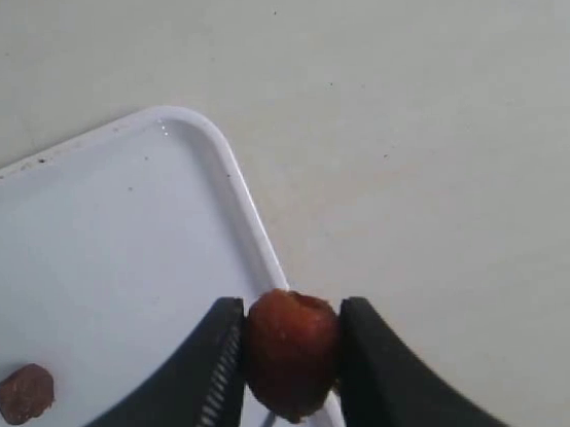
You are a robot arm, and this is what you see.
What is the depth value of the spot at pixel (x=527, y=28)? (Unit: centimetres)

About 23 cm.

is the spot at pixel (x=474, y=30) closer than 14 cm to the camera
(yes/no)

No.

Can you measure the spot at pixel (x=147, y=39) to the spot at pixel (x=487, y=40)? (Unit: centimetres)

About 16 cm.

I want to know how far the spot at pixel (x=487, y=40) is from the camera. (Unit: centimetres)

About 24 cm.

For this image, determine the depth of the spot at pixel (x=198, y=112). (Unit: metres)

About 0.24 m.

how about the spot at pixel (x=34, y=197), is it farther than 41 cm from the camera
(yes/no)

No.

